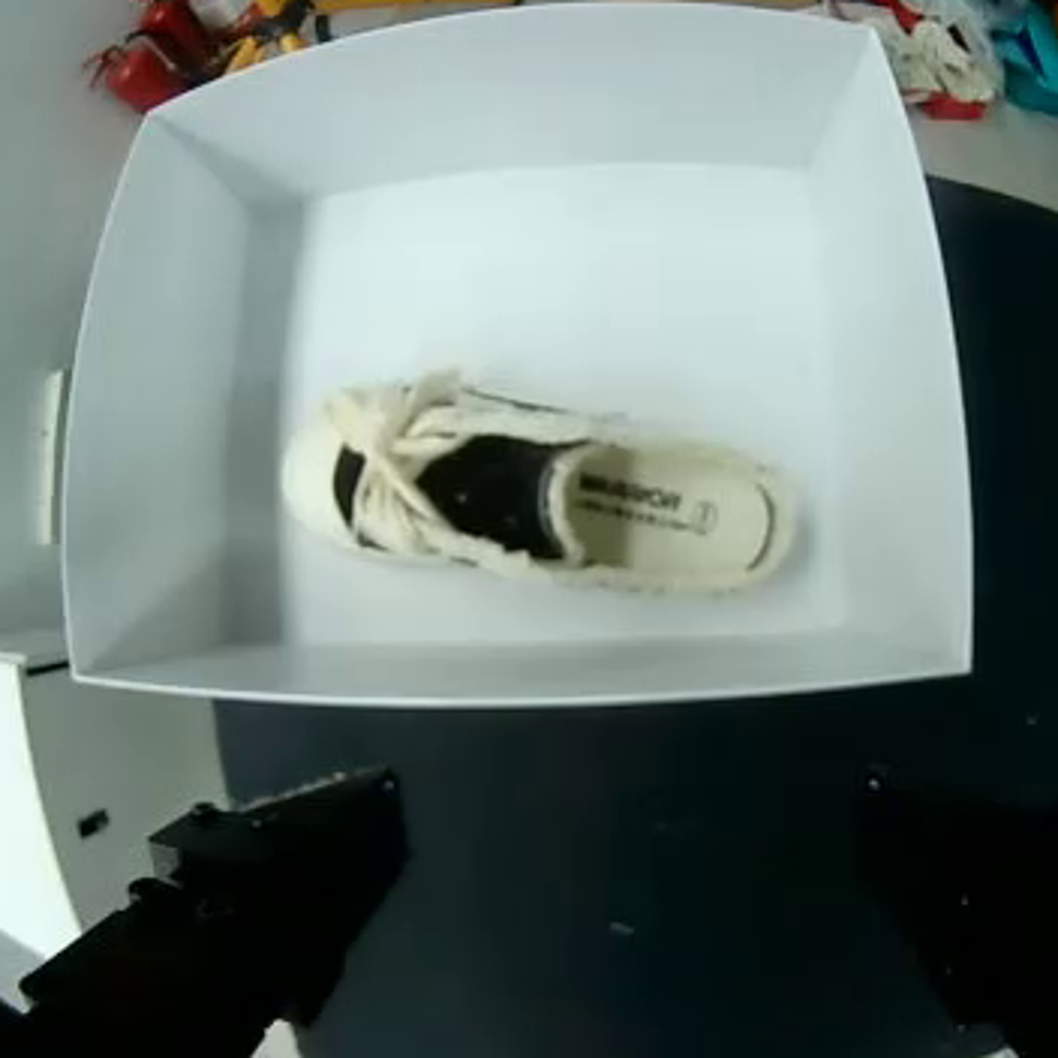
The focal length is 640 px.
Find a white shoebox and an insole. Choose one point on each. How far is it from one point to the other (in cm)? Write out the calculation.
White shoebox: pixel (647, 211), depth ≈ 33.7 cm
Insole: pixel (647, 512), depth ≈ 31.7 cm
Difference across the image ≈ 18.3 cm
Depth difference = 33.7 - 31.7 = 2.0 cm
Distance = sqrt(difference across the image^2 + depth difference^2) = sqrt(18.3^2 + 2.0^2) = 18.4 cm
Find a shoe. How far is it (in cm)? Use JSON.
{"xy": [440, 470], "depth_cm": 27.6}
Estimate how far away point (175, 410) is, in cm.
28.0
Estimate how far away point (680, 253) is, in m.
0.338
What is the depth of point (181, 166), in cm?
24.4
